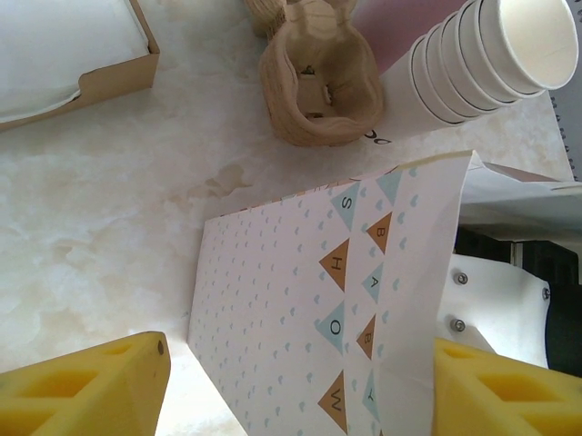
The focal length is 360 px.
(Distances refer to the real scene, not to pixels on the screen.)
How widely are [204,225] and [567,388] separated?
0.29 meters

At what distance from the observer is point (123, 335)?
0.29 meters

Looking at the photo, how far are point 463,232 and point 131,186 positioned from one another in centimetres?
25.7

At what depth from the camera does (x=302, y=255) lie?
0.485ft

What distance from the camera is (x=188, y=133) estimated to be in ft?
1.08

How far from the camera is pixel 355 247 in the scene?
0.11 metres

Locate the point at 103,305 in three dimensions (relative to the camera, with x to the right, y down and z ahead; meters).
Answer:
(-0.147, 0.068, 0.286)

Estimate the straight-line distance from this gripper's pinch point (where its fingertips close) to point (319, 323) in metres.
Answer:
0.03

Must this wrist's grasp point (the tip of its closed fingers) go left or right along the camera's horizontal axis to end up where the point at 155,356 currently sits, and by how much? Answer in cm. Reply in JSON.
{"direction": "left", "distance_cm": 3.2}

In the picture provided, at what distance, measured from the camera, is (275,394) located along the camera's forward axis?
0.14 meters

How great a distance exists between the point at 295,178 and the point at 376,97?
0.11 meters

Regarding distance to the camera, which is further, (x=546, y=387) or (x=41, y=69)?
(x=41, y=69)

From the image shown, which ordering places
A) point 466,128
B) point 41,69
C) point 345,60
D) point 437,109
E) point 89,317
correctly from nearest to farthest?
1. point 41,69
2. point 89,317
3. point 437,109
4. point 345,60
5. point 466,128

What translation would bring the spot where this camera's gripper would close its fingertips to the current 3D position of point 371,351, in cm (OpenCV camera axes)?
(2.2, 0.1, 0.2)

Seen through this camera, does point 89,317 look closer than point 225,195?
Yes

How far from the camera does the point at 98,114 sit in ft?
0.98

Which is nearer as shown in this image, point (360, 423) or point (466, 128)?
point (360, 423)

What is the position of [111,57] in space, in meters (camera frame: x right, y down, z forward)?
(-0.128, -0.121, 0.261)

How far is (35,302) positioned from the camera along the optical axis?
26.7cm

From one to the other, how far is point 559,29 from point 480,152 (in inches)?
9.97

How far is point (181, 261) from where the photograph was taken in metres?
0.32

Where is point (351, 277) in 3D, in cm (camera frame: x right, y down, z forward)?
(2.1, 1.8, 11.3)

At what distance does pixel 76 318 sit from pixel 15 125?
0.505ft

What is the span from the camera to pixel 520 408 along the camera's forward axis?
0.191 ft

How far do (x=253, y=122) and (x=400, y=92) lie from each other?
0.14 m

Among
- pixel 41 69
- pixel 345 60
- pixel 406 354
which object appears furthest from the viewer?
pixel 345 60

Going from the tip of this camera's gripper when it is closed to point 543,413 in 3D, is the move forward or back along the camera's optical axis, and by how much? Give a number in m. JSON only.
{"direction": "back", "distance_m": 0.036}
